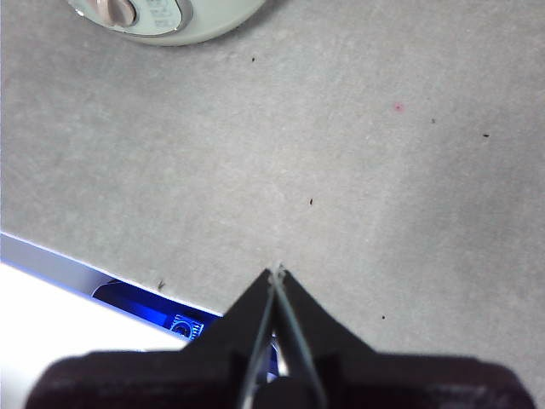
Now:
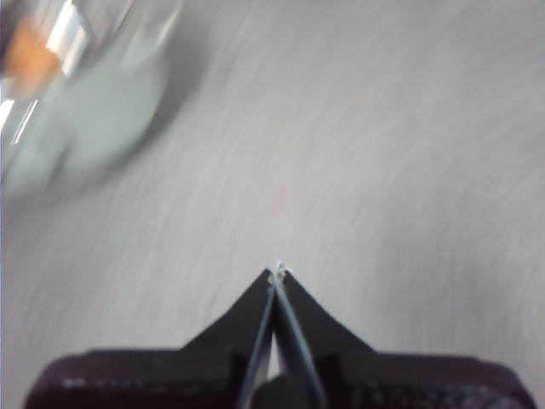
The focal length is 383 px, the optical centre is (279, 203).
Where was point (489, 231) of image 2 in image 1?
out of view
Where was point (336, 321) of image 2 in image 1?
on the gripper
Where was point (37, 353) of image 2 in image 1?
[152, 210]
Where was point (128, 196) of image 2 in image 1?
[242, 72]
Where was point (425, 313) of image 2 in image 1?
[529, 255]
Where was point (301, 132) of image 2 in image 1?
[442, 27]
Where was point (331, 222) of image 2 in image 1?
[452, 141]
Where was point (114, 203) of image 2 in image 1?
[228, 77]
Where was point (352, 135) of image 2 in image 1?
[501, 42]
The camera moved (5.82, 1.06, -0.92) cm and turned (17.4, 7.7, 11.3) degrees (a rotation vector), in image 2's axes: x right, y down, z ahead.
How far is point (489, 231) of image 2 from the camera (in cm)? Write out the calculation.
In image 1: out of view, so can't triangulate
Estimated depth: about 41.3 cm
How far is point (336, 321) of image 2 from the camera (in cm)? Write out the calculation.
In image 1: it moves with the camera, so can't triangulate
Estimated depth: about 9.4 cm
